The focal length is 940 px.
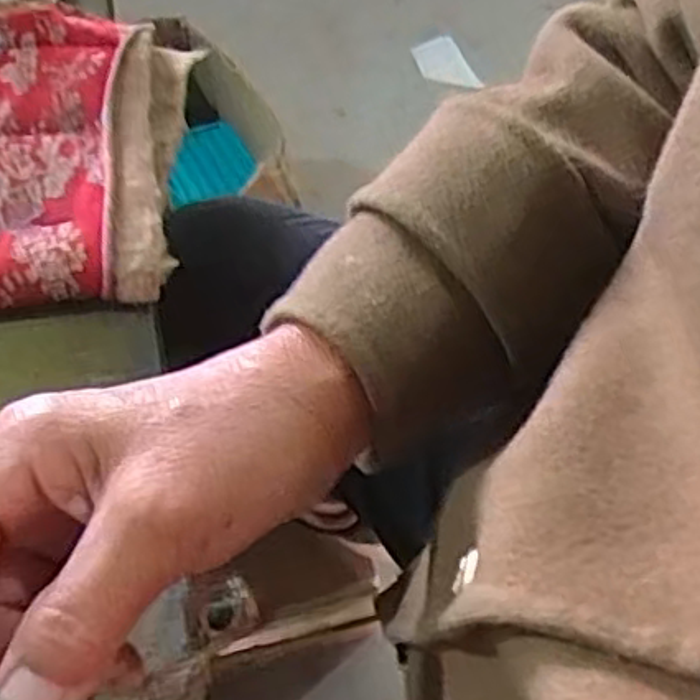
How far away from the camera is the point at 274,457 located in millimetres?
243

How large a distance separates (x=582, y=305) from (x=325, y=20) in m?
1.212

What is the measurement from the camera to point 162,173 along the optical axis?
43.8 centimetres

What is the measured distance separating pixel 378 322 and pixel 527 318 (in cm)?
4.9

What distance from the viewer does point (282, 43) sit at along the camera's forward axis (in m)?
1.346

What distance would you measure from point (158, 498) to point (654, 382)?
0.130 meters

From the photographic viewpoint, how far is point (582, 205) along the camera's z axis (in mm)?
283

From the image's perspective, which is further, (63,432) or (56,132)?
(56,132)

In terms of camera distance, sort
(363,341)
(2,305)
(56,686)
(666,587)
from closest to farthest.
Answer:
(666,587)
(56,686)
(363,341)
(2,305)

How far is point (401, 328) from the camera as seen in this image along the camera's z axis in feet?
0.871

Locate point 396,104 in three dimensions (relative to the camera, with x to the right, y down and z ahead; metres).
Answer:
(0.073, -0.387, 1.458)

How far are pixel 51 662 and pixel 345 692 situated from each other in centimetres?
82.6

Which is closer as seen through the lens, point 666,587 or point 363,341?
point 666,587

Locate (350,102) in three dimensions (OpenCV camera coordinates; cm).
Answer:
(0.0, -37.8, 141.7)

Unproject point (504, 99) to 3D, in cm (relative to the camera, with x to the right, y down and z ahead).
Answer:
(5.4, -8.8, 32.3)

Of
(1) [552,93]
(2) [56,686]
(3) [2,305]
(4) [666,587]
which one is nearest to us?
(4) [666,587]

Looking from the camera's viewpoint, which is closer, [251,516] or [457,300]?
[251,516]

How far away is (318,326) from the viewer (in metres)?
0.261

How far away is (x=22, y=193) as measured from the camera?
0.422 metres

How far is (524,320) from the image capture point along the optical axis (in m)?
0.280

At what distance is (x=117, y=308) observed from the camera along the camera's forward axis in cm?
40.7

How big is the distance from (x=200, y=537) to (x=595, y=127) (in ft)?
0.592

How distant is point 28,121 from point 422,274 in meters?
0.252
